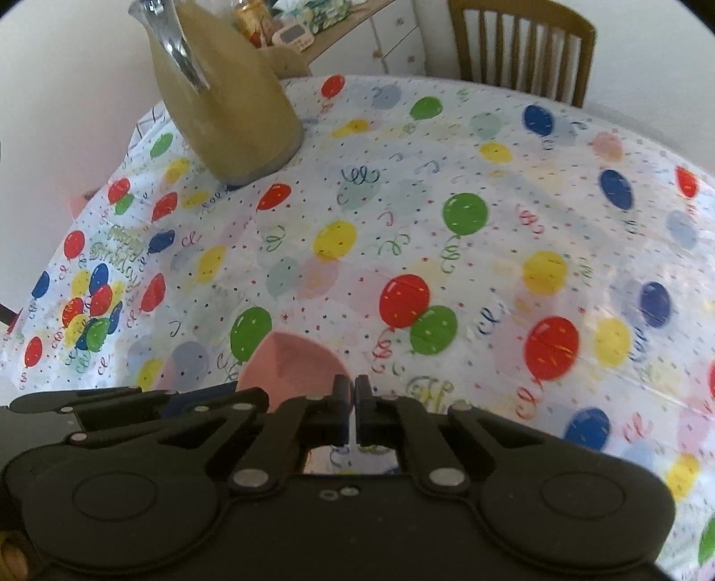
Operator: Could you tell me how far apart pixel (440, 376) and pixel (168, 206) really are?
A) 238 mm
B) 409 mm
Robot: B)
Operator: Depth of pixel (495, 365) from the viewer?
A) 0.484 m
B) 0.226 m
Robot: B)
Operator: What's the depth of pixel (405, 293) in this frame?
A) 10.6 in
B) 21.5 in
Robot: A)
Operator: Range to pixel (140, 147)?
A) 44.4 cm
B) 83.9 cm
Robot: A)
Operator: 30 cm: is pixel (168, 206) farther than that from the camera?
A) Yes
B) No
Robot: A)
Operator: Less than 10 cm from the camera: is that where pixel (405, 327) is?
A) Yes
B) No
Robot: B)
